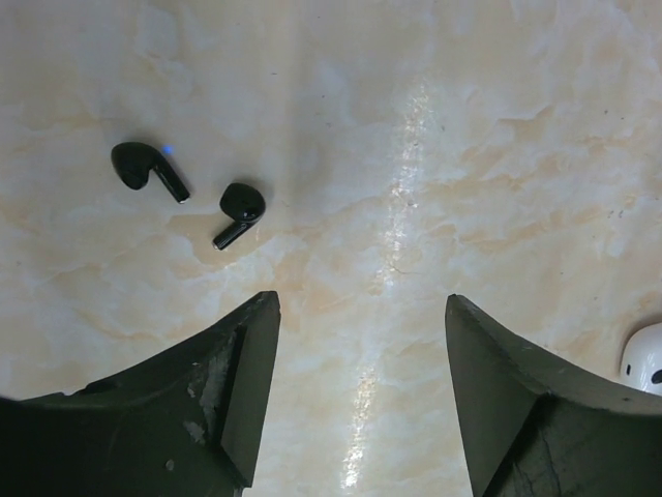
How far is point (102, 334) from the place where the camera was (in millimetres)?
205

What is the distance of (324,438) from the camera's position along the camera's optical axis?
0.857 feet

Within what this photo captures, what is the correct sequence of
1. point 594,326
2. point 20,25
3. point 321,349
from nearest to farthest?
point 20,25 → point 321,349 → point 594,326

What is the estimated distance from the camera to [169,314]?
0.207 metres

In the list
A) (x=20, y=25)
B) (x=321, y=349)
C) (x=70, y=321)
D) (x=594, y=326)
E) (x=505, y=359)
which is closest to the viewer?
(x=505, y=359)

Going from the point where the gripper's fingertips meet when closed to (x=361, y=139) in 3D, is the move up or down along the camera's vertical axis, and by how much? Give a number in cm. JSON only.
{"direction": "up", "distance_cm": 6.6}

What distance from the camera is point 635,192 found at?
0.232 metres

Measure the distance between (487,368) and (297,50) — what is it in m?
0.135

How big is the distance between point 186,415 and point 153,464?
0.011 metres

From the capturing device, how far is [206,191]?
0.187 meters

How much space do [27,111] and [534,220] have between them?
0.224m

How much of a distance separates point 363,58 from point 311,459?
221 millimetres

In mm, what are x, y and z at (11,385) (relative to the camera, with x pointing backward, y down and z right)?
(-207, 61, -142)

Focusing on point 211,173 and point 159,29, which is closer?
point 159,29

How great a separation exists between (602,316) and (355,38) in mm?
223

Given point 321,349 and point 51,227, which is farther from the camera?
point 321,349

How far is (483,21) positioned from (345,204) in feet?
0.312

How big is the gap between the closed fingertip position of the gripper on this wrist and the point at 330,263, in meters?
0.066

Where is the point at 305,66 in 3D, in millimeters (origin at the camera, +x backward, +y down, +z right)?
(-174, -70, -10)

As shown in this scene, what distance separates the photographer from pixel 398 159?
197 mm

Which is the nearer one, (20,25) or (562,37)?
(20,25)

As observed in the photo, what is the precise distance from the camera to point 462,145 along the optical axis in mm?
200

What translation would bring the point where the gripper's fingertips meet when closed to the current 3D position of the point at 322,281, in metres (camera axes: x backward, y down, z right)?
(-0.067, -0.004, -0.013)

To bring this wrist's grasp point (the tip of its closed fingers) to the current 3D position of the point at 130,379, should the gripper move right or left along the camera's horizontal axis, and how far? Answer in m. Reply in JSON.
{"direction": "left", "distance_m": 0.045}

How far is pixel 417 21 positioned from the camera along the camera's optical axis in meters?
0.174

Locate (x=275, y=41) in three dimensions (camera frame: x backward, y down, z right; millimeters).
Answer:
(-168, -77, -20)

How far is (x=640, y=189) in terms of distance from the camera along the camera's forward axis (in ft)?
0.761
